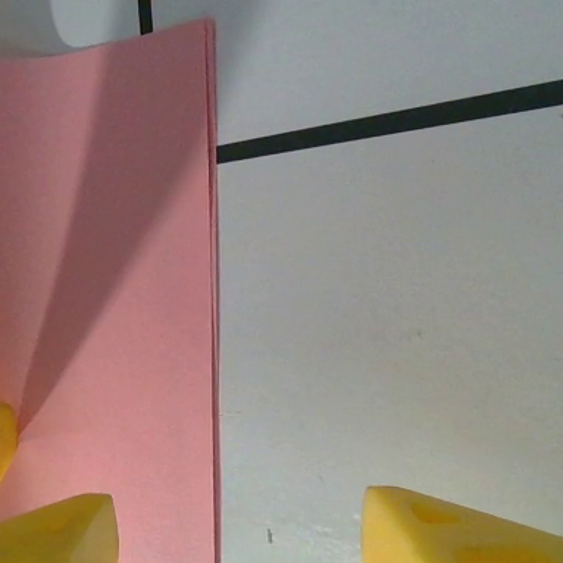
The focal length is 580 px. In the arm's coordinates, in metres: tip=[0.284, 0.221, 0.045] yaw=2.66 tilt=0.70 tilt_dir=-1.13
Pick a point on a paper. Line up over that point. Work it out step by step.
Paper: pixel (91, 243)
Where the gripper would land: (328, 460)
Offset right in the image ≈ -0.065 m
Offset up in the image ≈ 0.048 m
Image right, in the arm's axes = (cos(yaw), sin(yaw)) = (cos(2.66), sin(2.66)) = (-0.886, 0.463)
Image up, in the arm's axes = (-sin(yaw), cos(yaw)) = (-0.463, -0.886)
Move = offset right × image right + offset up × image up = -0.065 × (-0.886, 0.463) + 0.048 × (-0.463, -0.886) = (0.035, -0.073) m
New position = tip + move = (0.284, 0.221) + (0.035, -0.073) = (0.319, 0.148) m
Length of the move = √(0.035² + (-0.073)²) = 0.081 m
Already lined up (within 0.02 m)? 0.081 ≥ 0.02, so no
